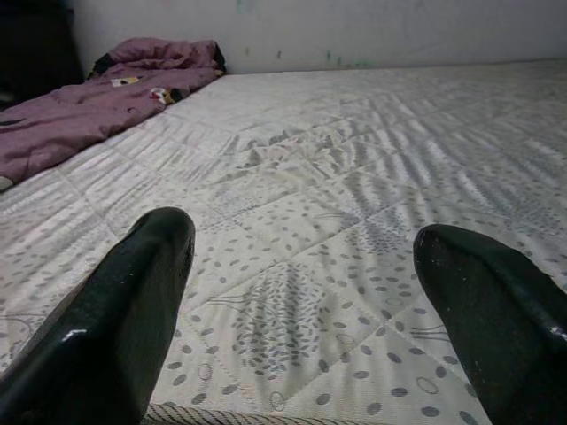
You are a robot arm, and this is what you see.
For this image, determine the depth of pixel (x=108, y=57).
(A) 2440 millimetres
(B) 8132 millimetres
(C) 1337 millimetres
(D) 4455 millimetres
C
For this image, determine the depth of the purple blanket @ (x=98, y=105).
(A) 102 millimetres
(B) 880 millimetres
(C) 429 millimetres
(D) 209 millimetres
B
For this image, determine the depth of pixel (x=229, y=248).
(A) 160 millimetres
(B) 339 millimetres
B
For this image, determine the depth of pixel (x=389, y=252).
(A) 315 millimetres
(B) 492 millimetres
A
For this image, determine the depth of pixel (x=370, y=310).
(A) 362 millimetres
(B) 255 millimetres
B
